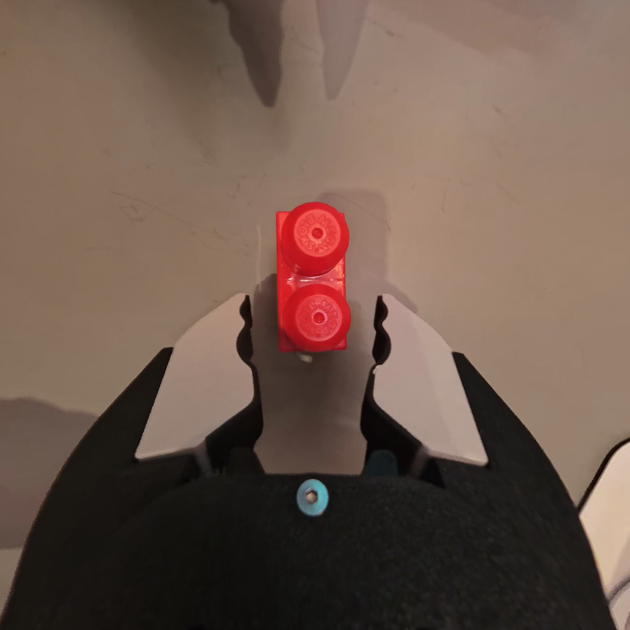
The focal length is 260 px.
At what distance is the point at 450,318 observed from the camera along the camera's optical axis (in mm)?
181

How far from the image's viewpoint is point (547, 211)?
0.177 m

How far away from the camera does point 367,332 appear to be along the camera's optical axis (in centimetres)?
18.3

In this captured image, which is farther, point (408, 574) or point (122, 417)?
point (122, 417)

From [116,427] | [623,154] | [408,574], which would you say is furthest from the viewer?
[623,154]

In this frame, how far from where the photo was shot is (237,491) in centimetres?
5.0

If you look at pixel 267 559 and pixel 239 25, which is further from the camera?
pixel 239 25

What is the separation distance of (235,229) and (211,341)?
11.4 cm

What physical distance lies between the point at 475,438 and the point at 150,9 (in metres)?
0.304

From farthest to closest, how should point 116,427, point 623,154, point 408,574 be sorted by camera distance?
point 623,154 > point 116,427 > point 408,574

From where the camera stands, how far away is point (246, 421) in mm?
69

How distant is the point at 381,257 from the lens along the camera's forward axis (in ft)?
0.594

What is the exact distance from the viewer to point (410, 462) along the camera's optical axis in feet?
0.213

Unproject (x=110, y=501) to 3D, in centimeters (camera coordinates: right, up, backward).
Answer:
(-4.0, -3.6, -5.1)

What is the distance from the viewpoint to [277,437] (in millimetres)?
186

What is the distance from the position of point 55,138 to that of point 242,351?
0.224 m

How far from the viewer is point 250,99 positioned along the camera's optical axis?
18.0 centimetres

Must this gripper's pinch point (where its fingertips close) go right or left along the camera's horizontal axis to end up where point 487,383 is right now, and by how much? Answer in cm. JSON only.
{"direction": "right", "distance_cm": 5.1}

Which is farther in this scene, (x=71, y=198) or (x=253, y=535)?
(x=71, y=198)

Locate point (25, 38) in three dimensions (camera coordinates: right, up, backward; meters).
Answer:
(-0.199, 0.190, -0.182)

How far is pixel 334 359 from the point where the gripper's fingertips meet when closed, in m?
0.058

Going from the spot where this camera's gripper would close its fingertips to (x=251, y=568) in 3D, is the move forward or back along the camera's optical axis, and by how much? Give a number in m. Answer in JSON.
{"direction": "back", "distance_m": 0.103}

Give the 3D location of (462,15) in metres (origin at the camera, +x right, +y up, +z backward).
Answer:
(0.097, 0.198, -0.175)

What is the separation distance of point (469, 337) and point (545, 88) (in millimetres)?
172

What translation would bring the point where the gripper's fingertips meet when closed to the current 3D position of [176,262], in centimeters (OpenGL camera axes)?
(-9.6, 2.7, -4.1)

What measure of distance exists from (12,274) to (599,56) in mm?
424
